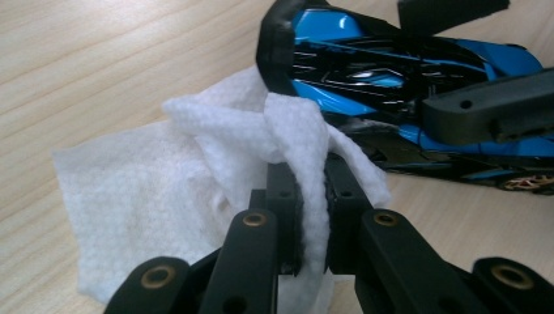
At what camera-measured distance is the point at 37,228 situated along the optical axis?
9.7 cm

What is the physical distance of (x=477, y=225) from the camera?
121 millimetres

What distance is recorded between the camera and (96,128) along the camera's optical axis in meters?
0.114

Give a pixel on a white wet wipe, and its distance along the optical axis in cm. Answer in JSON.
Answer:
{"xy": [197, 172], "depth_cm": 9.4}

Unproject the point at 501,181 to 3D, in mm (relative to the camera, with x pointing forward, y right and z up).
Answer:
(120, 96, -10)

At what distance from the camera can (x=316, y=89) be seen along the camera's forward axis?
0.345ft

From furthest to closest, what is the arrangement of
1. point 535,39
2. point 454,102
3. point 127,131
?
point 535,39 → point 127,131 → point 454,102

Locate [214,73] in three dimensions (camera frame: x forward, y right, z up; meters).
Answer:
(0.132, -0.029, 0.039)

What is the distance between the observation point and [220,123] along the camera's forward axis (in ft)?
0.283

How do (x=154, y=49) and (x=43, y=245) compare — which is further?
(x=154, y=49)

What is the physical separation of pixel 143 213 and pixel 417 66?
0.116m

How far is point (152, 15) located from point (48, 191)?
0.310ft

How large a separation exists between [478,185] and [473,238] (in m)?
0.026

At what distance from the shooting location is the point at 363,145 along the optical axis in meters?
0.099

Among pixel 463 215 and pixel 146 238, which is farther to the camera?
pixel 463 215

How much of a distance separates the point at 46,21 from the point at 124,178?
0.090 meters

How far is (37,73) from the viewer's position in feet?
0.392

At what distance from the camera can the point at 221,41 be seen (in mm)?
141
